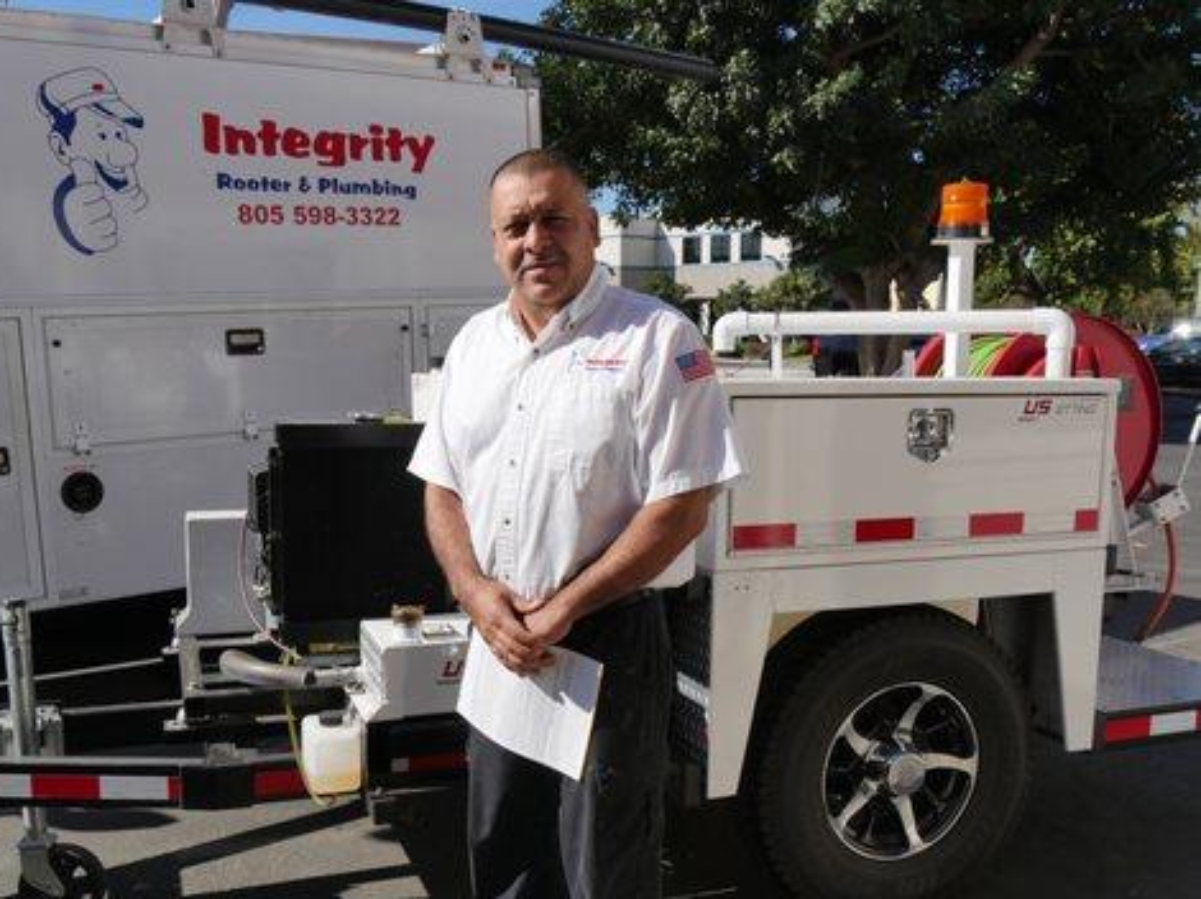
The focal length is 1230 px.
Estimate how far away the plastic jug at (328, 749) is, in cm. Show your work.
Opposite edges: (334, 712), (334, 798)
Real span ≈ 22.6 cm
Span in pixels = 798 - 712 = 86 px
Depth = focal length * real span / span in pixels = 1230 * 22.6 / 86 = 323.2 cm
